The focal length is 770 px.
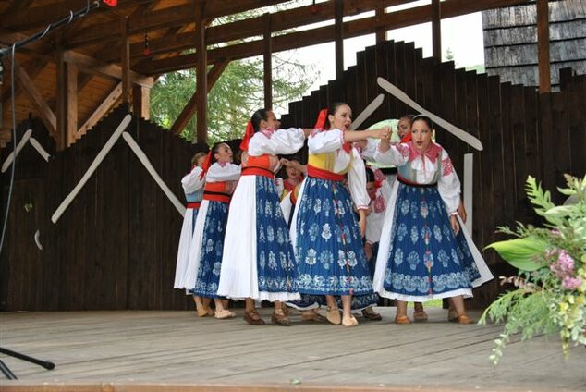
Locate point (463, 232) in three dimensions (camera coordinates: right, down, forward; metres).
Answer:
(1.12, 0.24, 5.07)

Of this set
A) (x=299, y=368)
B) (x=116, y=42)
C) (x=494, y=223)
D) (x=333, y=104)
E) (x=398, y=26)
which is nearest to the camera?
(x=299, y=368)

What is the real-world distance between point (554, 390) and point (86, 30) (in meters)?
8.75

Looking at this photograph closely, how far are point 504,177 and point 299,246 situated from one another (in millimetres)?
2176

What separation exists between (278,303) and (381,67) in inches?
108

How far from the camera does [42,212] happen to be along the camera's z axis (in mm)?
8836

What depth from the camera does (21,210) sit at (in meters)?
8.98

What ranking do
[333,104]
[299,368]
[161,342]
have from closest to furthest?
[299,368], [161,342], [333,104]

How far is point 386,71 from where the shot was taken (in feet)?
22.4

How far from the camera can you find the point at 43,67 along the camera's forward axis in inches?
464

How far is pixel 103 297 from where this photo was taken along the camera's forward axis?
8352 mm

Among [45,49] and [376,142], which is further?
[45,49]

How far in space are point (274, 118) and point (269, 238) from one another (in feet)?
2.55

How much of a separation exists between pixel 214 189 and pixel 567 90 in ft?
9.44

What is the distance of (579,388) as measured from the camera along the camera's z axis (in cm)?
201

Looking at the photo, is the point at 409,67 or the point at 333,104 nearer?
the point at 333,104

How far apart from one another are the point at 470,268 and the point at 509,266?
3.98ft

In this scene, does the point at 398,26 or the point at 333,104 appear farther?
the point at 398,26

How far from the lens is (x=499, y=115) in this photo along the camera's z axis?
6227 millimetres

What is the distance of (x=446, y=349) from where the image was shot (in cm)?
319

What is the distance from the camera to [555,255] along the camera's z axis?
1.89 metres

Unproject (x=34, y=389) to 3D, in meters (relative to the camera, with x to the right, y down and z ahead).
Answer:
(-0.78, 0.58, 2.31)

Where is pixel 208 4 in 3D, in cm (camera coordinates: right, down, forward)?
(-93, -211, 848)
